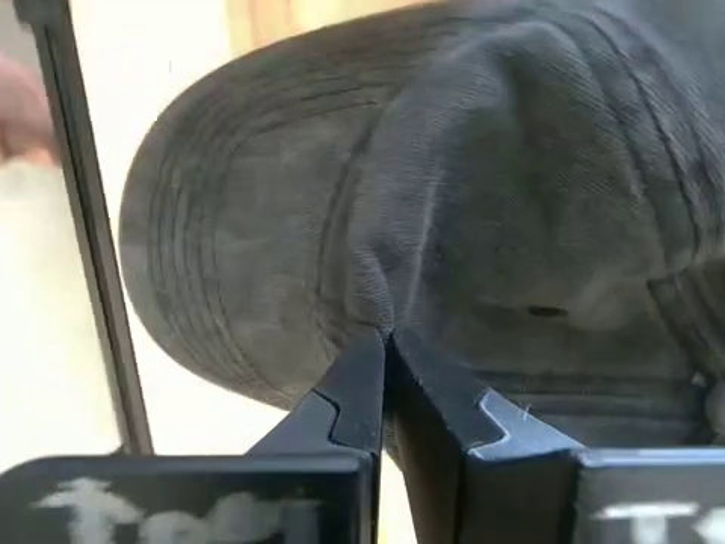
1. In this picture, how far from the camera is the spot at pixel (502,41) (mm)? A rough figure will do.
121 millimeters
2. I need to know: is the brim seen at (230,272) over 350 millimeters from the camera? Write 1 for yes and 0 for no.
0
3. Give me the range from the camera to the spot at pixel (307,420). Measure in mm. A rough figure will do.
65 millimeters
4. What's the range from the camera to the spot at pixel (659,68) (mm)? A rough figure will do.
115 millimeters
